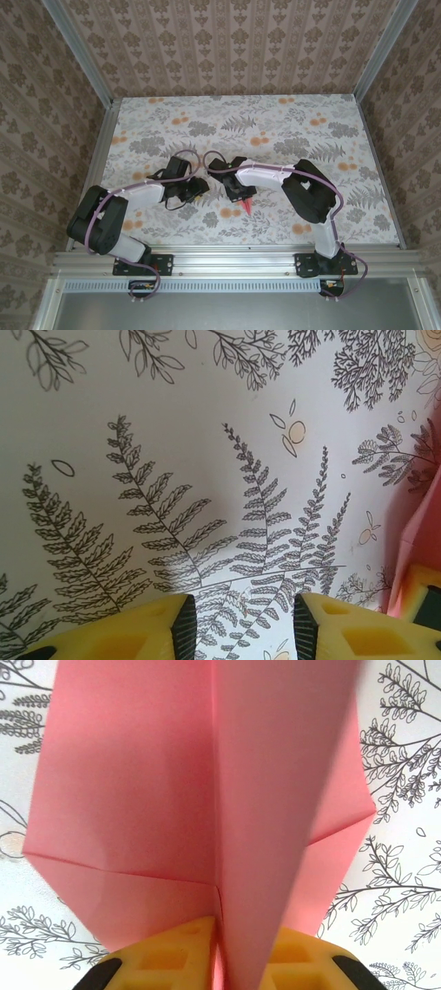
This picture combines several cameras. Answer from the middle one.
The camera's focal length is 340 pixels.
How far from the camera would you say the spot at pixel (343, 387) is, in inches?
4.4 inches
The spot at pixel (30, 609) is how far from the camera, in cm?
7.8 centimetres
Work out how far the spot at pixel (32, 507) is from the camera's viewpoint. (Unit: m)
0.071 metres
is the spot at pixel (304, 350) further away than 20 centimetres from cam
No
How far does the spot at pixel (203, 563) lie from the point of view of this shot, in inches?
4.0 inches
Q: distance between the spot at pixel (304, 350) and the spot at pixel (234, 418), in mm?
31 millimetres
